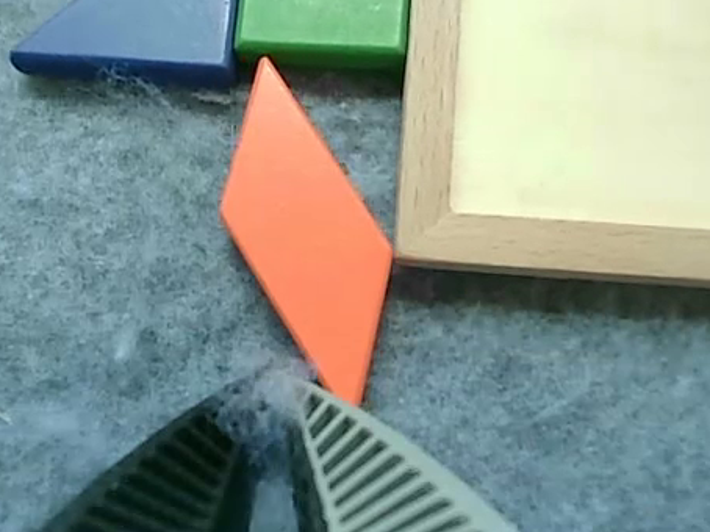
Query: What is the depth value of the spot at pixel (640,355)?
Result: 137 millimeters
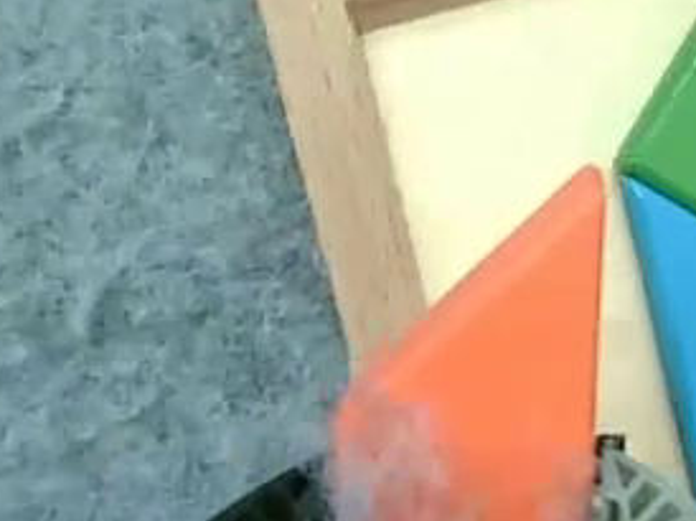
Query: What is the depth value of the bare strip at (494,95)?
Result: 141 millimeters
